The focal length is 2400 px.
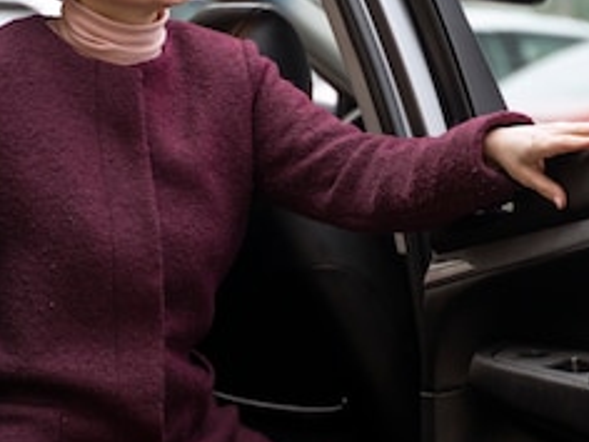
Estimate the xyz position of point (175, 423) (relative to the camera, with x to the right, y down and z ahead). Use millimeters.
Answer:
(-142, 243, 2900)

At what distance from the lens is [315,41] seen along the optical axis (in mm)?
4011

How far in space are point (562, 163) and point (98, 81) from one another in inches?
22.0

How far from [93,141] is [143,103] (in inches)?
3.1

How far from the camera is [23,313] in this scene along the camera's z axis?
9.20 feet

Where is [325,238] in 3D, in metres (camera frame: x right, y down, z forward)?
(0.04, 0.02, 3.19)

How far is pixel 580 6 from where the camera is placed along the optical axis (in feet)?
60.5

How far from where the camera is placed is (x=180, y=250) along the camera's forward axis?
285 centimetres

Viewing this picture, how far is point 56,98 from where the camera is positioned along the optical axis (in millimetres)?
2843

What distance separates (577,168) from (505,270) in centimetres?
17

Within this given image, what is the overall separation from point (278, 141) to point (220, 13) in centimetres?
39

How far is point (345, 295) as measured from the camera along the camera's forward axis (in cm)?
318

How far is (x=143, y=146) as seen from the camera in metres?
2.84

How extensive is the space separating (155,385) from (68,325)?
0.12 metres

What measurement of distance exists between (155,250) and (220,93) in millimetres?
246

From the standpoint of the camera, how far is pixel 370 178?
2.87 meters

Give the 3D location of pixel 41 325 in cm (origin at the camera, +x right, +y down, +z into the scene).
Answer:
(-29, 12, 280)

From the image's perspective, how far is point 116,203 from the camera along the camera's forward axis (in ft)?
9.24
